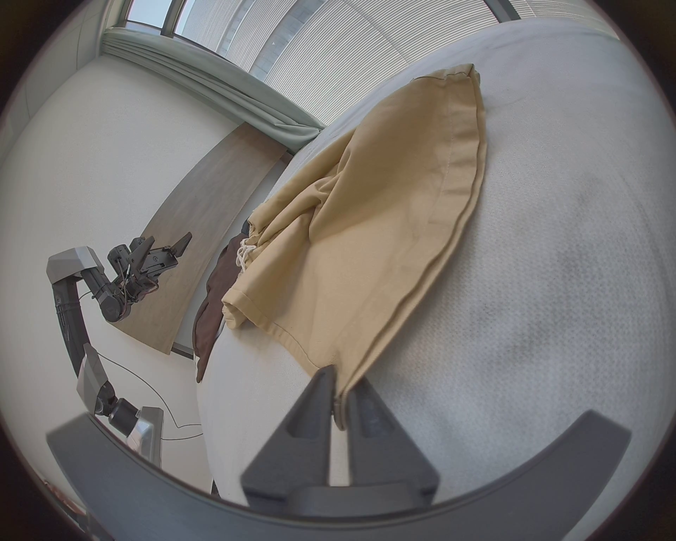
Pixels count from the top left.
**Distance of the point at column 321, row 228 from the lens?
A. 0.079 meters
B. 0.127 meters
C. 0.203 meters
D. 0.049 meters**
C

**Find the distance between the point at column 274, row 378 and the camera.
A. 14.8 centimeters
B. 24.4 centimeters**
A

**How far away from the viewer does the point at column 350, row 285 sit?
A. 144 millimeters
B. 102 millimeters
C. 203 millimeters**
A

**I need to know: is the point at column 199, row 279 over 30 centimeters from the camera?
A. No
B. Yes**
B

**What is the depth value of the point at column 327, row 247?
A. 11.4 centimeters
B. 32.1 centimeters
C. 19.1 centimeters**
C

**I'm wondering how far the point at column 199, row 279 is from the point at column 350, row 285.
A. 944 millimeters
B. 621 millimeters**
A

